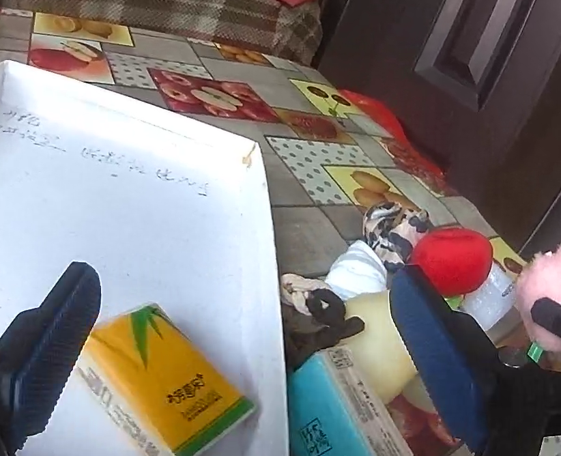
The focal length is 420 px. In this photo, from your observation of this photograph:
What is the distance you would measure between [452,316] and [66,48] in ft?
1.79

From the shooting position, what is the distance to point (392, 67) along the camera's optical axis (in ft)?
3.25

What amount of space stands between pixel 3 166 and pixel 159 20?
0.59 m

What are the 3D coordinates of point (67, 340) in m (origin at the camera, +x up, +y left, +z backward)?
(-0.028, 0.048, -0.087)

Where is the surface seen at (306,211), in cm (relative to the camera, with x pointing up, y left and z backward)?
(1.5, -2.5, -40.0)

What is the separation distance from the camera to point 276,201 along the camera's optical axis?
39.6 centimetres

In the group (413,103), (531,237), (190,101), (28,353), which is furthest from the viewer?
(413,103)

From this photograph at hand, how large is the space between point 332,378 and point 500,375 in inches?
5.02

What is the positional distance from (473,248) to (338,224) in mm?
142

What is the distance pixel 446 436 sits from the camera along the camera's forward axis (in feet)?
0.81

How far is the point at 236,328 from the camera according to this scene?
25.0 centimetres

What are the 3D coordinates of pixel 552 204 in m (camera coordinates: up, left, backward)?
(0.021, -0.445, -0.584)

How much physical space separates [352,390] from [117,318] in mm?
116

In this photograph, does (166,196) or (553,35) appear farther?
(553,35)

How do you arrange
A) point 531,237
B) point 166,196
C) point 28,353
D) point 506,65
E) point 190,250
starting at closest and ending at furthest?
point 28,353 < point 190,250 < point 166,196 < point 531,237 < point 506,65

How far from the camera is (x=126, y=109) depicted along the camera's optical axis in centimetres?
33.6

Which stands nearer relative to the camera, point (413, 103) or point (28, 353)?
point (28, 353)

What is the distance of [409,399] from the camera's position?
0.26 metres

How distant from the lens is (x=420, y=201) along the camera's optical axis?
1.706 ft

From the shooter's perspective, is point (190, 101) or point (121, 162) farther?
point (190, 101)

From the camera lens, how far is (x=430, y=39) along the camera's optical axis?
89.4 cm

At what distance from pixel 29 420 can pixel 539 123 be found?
0.73m

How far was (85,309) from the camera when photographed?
98 mm
